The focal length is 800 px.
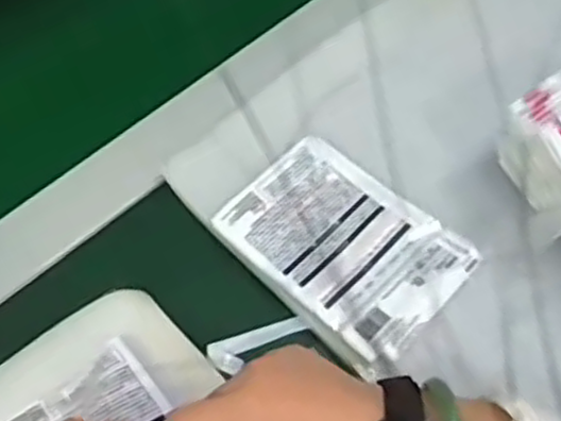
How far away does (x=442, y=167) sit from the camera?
568 millimetres

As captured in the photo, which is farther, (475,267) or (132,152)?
(132,152)

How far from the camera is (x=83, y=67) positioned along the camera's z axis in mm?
813

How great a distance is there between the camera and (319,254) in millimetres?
527

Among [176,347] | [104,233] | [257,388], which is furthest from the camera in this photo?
[104,233]

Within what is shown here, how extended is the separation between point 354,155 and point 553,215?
0.484 ft

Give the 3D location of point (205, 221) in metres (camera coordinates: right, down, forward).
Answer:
(-0.050, 0.008, 0.538)

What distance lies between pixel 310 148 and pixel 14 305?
22.8cm

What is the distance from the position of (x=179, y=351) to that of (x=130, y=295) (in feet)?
0.16

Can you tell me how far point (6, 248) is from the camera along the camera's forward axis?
552 mm

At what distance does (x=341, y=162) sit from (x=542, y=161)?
0.14m

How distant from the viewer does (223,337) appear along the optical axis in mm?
510

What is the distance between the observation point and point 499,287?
51.4cm

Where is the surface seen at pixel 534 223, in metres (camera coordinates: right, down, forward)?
(0.167, 0.009, 0.526)

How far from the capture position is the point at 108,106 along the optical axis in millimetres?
822

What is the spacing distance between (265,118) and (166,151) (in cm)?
8.0

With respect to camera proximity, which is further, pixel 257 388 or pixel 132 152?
pixel 132 152

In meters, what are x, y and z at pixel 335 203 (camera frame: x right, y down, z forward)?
(0.037, -0.004, 0.545)

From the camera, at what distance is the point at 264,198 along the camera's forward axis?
0.55 metres

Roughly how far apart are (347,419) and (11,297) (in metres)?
0.25

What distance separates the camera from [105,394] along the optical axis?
18.06 inches

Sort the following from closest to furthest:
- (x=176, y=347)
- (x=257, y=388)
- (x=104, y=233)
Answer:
(x=257, y=388) → (x=176, y=347) → (x=104, y=233)

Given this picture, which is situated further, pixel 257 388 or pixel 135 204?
pixel 135 204
